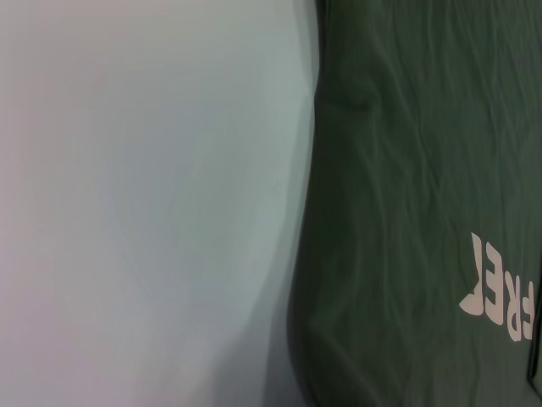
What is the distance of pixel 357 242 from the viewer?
21.0cm

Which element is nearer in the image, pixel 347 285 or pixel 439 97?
pixel 347 285

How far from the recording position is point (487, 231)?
0.355m

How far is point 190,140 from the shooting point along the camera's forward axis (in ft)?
0.552

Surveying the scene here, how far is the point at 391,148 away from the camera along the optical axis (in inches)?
9.96

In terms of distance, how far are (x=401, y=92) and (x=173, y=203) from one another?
168 mm

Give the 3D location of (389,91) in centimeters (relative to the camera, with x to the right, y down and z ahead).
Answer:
(5.9, -5.5, 24.8)

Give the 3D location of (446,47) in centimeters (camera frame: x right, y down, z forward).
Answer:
(11.9, -10.5, 34.2)

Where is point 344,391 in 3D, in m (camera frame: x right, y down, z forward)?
(0.029, 0.069, 0.192)

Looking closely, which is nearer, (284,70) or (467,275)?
(284,70)

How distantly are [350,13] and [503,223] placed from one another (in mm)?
223

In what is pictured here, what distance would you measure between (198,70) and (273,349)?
101mm

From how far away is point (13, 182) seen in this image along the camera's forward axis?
125 mm

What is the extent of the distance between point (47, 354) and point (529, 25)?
54.4cm

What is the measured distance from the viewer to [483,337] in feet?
1.082

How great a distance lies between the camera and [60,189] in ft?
0.436

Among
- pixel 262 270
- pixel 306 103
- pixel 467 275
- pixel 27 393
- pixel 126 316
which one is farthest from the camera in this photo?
pixel 467 275

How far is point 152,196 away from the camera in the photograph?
0.154 metres

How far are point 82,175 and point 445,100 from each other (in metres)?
0.256

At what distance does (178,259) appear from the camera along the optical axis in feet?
0.519

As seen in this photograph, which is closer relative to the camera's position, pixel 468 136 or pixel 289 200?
pixel 289 200

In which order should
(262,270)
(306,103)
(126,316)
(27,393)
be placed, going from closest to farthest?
(27,393), (126,316), (262,270), (306,103)
